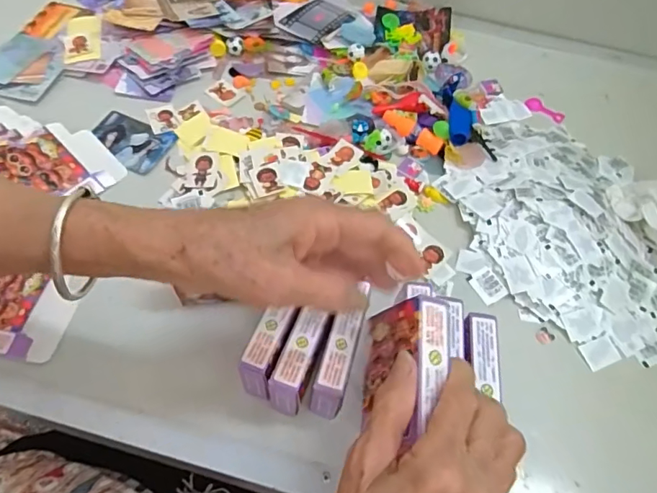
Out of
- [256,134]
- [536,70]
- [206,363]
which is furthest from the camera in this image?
[536,70]

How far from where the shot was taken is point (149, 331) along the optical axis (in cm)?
41.3

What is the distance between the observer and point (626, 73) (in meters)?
0.63

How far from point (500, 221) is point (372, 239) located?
9.49 inches

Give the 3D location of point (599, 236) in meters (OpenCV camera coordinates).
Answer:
(0.252, -0.009, 0.460)

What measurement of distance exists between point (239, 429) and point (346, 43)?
1.524 ft

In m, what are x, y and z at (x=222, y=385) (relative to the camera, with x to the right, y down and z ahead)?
(-0.084, 0.109, 0.388)

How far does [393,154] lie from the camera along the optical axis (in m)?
0.54

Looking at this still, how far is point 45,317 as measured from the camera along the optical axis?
0.41m

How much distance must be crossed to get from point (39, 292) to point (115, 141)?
0.18m

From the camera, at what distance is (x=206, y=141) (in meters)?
0.52

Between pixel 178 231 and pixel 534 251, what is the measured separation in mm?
337

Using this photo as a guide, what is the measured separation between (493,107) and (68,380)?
52.0cm

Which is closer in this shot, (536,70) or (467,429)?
(467,429)

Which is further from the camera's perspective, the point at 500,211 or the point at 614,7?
the point at 614,7

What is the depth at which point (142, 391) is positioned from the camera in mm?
385

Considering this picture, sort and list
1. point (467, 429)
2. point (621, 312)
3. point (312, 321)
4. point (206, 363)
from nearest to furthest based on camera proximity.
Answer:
point (467, 429), point (312, 321), point (206, 363), point (621, 312)

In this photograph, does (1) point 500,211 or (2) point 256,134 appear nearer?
(1) point 500,211

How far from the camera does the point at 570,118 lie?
606 millimetres

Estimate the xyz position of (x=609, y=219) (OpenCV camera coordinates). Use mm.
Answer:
(268, -26, 471)

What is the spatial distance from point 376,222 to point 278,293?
6.7 centimetres

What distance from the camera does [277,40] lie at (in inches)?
24.02

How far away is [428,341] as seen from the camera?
0.904 feet
